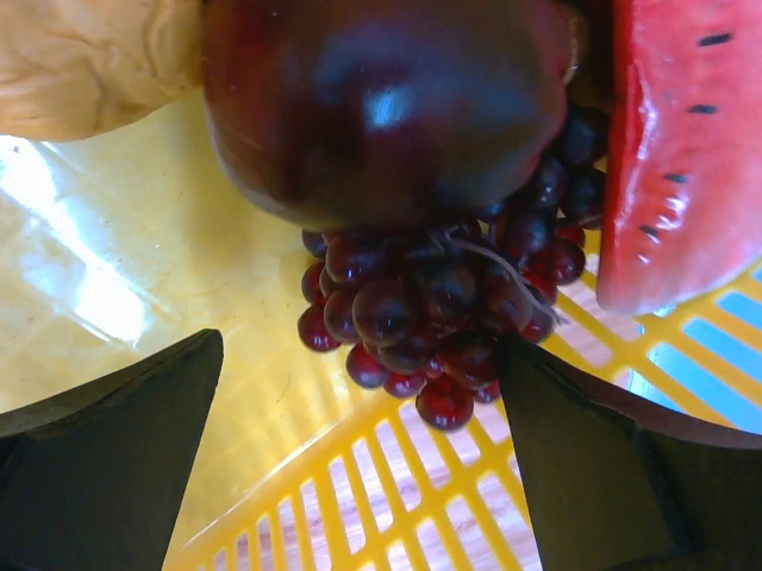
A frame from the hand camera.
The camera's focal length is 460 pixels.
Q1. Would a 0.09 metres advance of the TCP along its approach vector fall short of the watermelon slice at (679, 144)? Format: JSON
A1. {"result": false}

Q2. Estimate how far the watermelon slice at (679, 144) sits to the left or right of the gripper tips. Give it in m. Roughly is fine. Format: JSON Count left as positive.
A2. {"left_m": -0.10}

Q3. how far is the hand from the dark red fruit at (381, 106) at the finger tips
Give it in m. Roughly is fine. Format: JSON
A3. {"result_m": 0.08}

